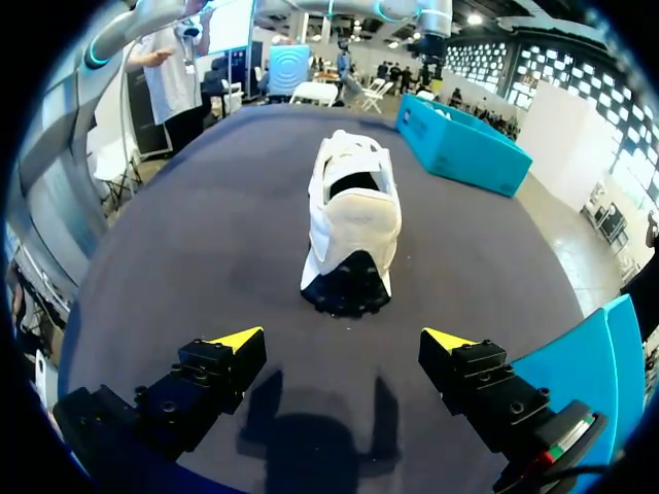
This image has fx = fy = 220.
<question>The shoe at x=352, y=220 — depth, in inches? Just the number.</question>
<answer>5.8</answer>
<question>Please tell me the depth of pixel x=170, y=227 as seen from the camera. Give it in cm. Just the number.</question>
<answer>24.8</answer>
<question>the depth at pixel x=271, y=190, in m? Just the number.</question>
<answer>0.325</answer>
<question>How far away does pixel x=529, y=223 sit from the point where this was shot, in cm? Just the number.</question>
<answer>40.3</answer>
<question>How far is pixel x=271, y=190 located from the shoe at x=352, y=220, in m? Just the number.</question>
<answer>0.229</answer>
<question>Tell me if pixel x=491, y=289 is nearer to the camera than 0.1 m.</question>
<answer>No.</answer>
